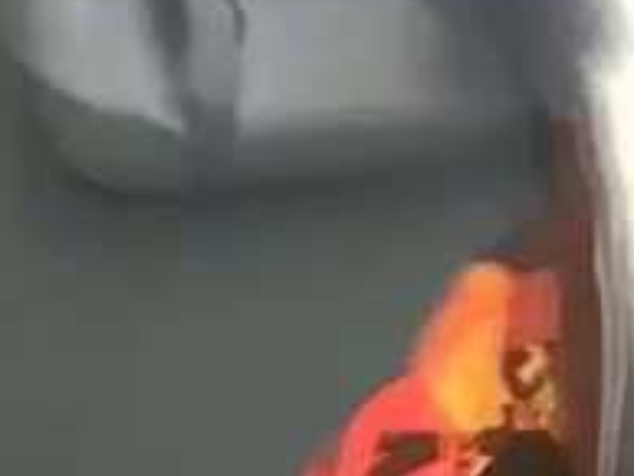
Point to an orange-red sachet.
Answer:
(441, 457)

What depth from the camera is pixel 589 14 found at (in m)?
0.369

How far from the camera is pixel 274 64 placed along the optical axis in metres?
0.425

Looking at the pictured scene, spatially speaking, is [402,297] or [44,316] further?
[402,297]

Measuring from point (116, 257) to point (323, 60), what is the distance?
114mm

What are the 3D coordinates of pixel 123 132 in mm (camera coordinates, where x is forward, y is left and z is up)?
(353, 61, 33)

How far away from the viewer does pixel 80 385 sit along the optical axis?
0.370 meters

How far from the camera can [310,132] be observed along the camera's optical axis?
1.245 feet

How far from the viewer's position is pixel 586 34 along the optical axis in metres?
0.367

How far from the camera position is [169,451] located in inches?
14.51

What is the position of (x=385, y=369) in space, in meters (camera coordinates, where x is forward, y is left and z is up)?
(0.395, -0.026, -0.049)

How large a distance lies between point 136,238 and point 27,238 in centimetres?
3.6

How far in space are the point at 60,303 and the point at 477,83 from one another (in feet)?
0.607

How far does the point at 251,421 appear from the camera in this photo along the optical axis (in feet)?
1.239

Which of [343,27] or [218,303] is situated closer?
[218,303]

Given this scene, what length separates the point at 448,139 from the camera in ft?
1.375

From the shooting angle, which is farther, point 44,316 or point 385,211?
point 385,211

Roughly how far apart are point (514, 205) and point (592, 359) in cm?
33.5
